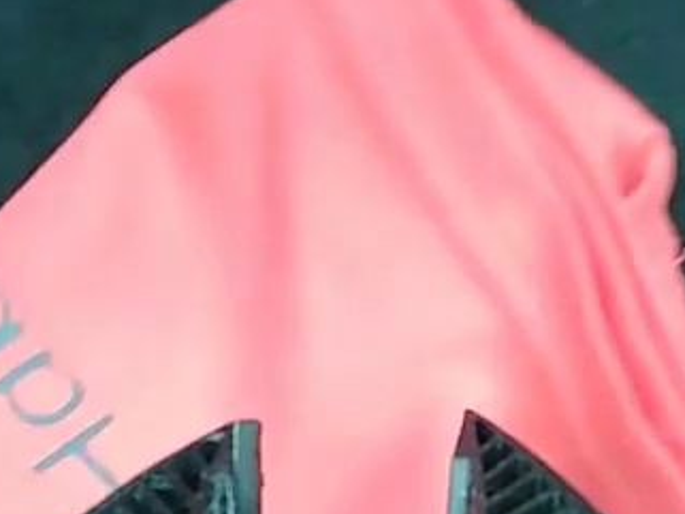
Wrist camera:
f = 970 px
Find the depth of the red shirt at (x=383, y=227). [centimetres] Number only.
17.6
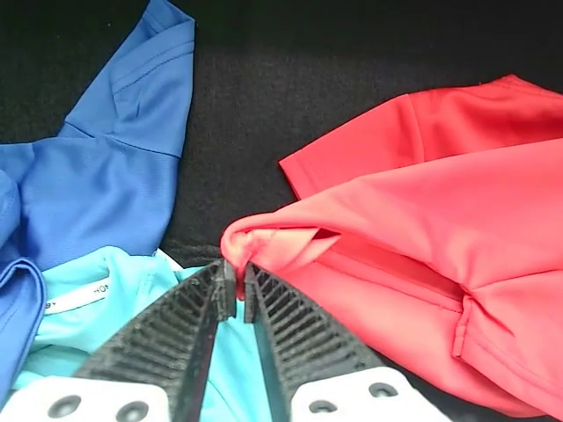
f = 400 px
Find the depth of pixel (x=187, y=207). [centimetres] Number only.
27.5
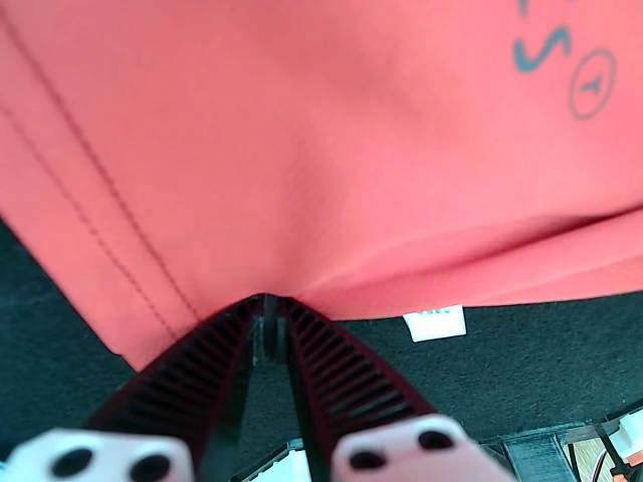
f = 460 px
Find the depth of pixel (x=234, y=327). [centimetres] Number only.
11.1
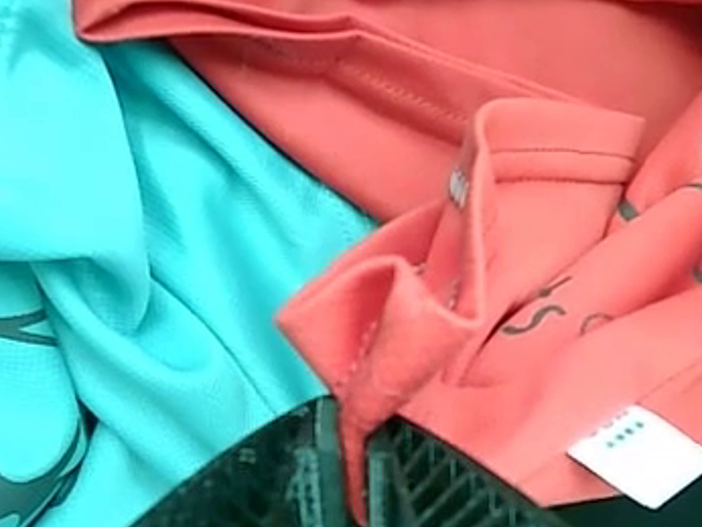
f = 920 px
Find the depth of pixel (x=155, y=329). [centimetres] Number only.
24.4
